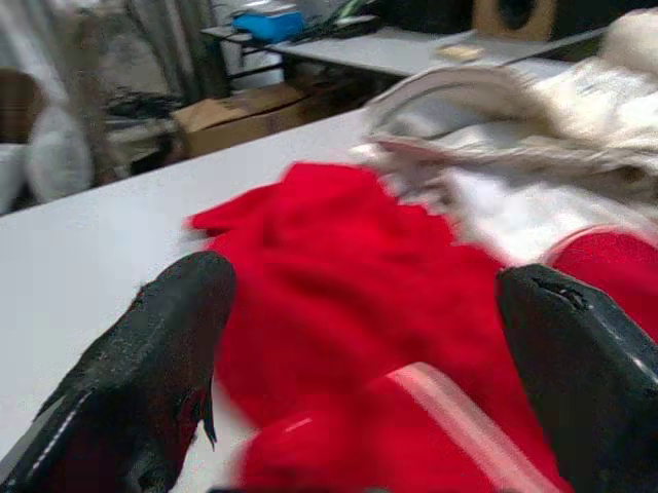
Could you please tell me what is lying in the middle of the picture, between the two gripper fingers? It is a crumpled piece of bright red fabric.
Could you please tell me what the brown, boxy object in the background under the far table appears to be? It appears to be a cardboard box.
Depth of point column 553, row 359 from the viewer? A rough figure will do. 8 cm
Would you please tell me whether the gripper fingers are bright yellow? No, they are dark.
